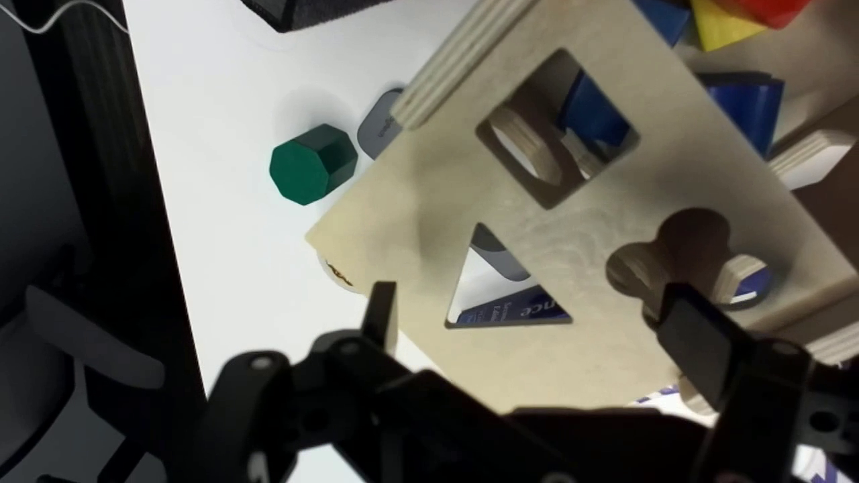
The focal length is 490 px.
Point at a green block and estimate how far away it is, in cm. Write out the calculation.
Position in the image: (314, 159)
Edge pixels: (275, 184), (352, 145)
Span in the image = √((352 − 275)² + (184 − 145)²) = 86 px
Actual span ≈ 5.2 cm
Depth = focal length × actual span ÷ span in the image = 490 × 5.2 ÷ 86 = 29.6 cm
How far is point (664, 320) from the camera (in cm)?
15.5
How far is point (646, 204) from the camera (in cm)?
14.6
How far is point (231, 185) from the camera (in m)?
0.358
